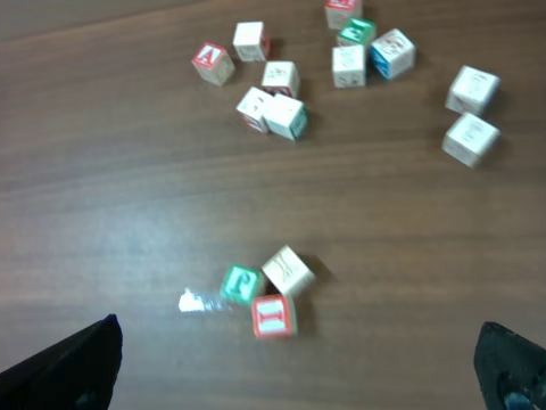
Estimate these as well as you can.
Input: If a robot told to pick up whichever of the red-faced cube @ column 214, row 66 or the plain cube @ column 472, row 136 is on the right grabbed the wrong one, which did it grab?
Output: The red-faced cube.
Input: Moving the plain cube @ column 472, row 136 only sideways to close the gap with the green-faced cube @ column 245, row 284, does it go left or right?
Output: Left.
